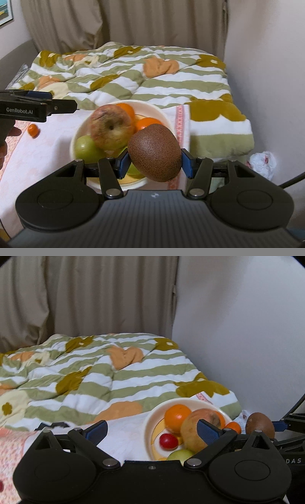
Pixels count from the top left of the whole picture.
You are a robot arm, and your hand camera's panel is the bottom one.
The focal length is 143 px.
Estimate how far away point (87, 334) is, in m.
1.150
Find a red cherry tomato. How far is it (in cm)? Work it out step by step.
Location: (168, 441)
Opposite edges: (158, 442), (178, 442)
Size in the image = 178 - 158 = 20 px
True size ≈ 3.4 cm
Depth = focal length × true size / size in the image = 143 × 3.4 / 20 = 24.3 cm
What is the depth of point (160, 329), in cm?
134.7
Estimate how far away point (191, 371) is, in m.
0.749
